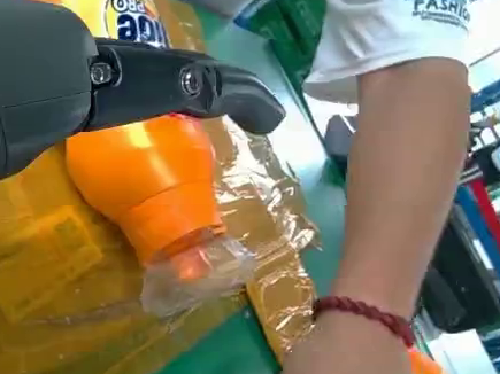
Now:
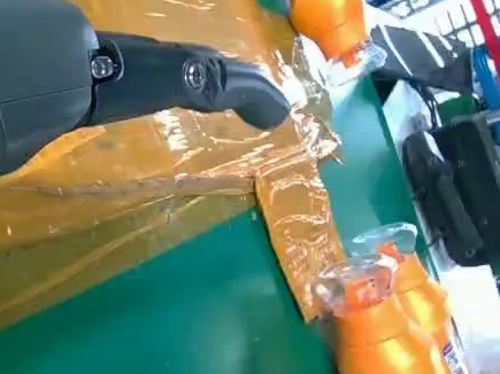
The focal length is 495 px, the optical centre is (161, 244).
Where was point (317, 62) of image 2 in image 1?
[286, 158]
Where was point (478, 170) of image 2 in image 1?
[447, 239]
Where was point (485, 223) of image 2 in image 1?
[463, 291]
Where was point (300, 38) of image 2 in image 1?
[268, 138]
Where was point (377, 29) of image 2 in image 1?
[336, 118]
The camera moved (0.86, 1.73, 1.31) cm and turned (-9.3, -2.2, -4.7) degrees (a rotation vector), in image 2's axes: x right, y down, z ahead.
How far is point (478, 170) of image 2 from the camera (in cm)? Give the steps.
In image 1: (447, 239)
Lens distortion: too large to triangulate
Depth by eye ≈ 64.2 cm
